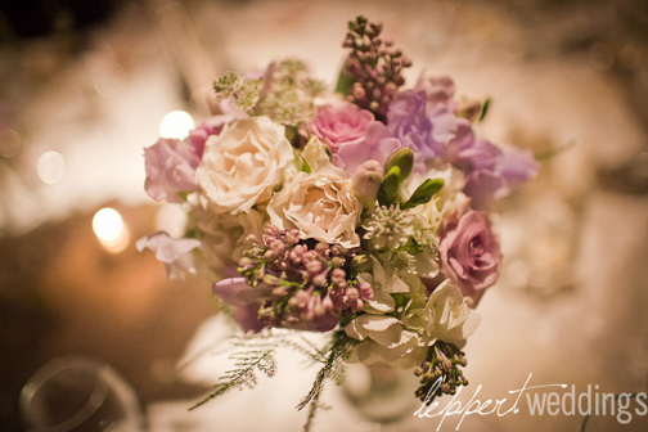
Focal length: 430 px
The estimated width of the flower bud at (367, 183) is 1.4 cm.
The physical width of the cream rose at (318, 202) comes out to 5.3 cm.
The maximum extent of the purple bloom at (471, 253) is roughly 5.1 cm.
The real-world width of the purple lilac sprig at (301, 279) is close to 6.3 cm.
